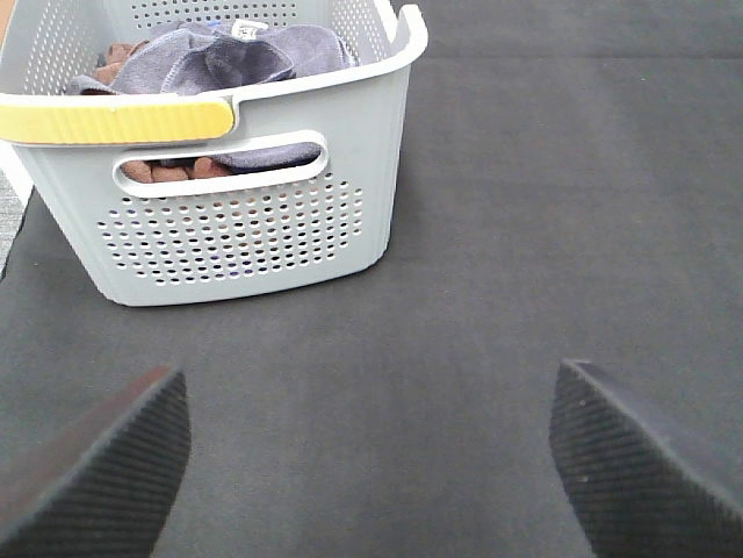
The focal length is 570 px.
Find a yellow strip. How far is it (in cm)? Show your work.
Pixel: (117, 116)
Edges: (116, 143), (117, 106)
Apparent size = √((117 - 116)² + (143 - 106)²) = 37 px
Physical size ≈ 2.0 cm
Distance = focal length × physical size / apparent size = 570 × 2.0 / 37 = 30.8 cm
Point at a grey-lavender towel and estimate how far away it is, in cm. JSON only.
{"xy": [222, 59], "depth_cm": 48.2}
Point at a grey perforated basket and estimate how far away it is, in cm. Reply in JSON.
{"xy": [245, 233], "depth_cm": 38.3}
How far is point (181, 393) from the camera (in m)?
0.116
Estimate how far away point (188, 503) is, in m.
0.347
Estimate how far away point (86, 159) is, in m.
0.316
